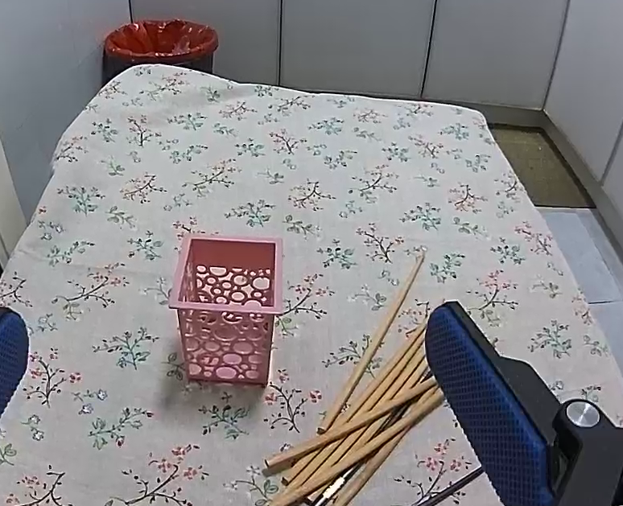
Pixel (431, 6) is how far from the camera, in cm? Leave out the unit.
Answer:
113.7
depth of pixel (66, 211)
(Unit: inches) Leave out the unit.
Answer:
19.9
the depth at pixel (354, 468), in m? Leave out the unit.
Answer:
0.352
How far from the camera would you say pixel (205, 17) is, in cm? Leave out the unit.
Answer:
114.1
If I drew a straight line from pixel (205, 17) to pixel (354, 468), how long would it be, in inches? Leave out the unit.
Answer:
44.7
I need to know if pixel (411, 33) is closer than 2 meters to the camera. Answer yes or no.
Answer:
Yes.
